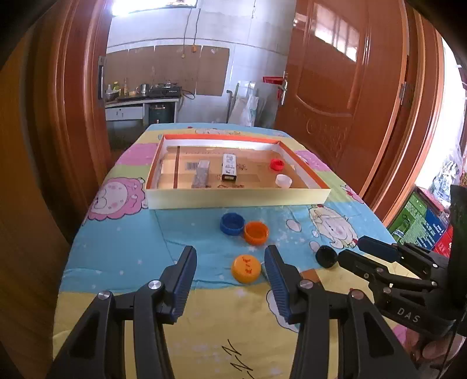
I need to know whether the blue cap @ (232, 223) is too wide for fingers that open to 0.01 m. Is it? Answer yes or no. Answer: yes
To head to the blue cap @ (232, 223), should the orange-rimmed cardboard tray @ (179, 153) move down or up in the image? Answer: down
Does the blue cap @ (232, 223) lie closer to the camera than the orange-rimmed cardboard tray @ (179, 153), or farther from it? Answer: closer
